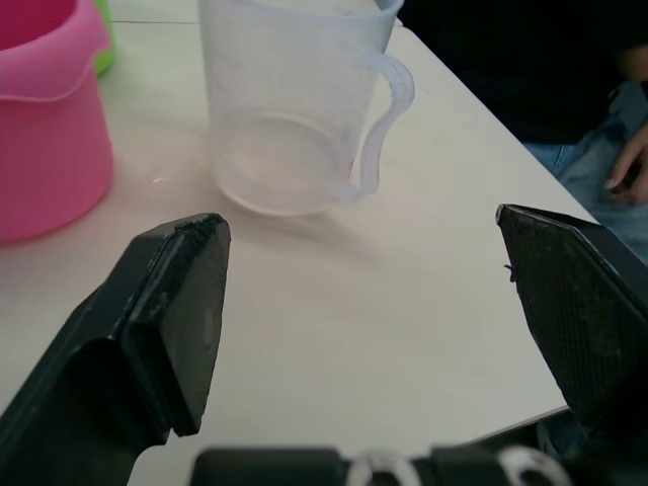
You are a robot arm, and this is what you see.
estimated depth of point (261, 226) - 224 mm
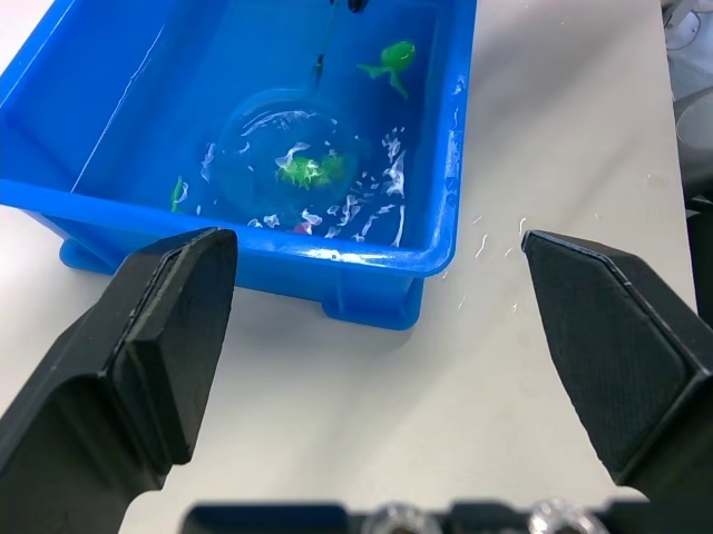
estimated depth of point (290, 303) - 227 mm
